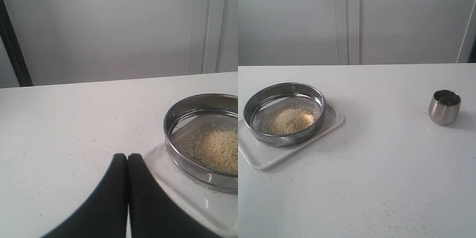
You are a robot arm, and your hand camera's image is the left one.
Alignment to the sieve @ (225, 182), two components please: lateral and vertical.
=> Move the gripper 5.8 inches to the right and 6.3 inches down.
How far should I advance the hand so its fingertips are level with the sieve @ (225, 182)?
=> Estimated 7.9 inches.
